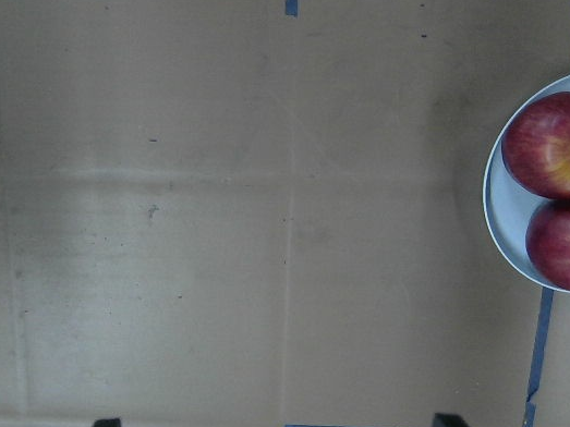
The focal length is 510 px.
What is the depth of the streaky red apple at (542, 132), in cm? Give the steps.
True size ≈ 7.0 cm
Opposite edges: (542, 98), (542, 195)
Size in the image = 195 − 98 = 97 px
Distance = focal length × true size / size in the image = 510 × 7.0 / 97 = 36.8 cm
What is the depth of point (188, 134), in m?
0.426
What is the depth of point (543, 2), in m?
0.395
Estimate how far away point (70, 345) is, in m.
0.468
